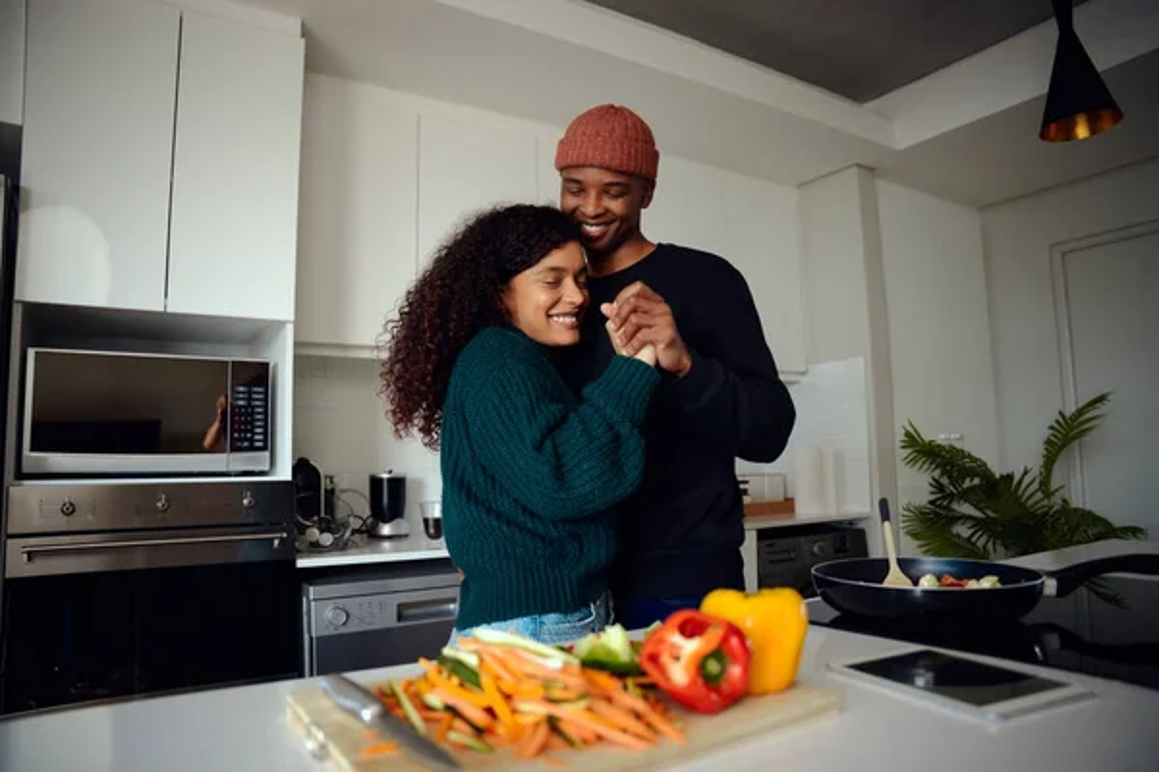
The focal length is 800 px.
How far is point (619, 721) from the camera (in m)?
0.59
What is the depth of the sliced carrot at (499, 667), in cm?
62.3
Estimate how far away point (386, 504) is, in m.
2.56
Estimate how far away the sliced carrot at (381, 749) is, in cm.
55.6
